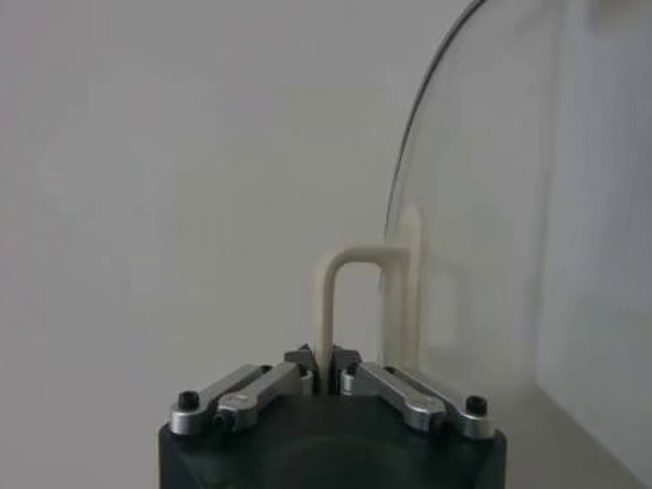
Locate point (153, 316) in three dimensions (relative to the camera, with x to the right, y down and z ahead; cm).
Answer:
(-23.4, 9.8, 57.7)

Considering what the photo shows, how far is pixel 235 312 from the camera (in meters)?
0.58

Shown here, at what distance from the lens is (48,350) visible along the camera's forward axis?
22.66 inches

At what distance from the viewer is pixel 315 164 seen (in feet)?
1.81

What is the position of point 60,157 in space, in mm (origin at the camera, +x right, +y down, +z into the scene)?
(-353, -115, 561)

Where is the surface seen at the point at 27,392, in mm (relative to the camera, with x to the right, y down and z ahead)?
(-418, 207, 582)

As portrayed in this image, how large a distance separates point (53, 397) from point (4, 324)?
0.12 metres

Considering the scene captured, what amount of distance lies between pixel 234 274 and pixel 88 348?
23.4 cm

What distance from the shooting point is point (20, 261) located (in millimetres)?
564

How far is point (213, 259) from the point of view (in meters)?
0.57

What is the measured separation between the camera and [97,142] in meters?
0.56

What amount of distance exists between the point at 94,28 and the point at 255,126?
24.2 cm

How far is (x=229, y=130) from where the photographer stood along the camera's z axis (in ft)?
1.79

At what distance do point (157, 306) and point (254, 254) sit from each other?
15.1 centimetres

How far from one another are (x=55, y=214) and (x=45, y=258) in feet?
0.20

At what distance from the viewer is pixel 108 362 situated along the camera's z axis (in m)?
0.58

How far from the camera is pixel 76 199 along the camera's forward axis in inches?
22.37
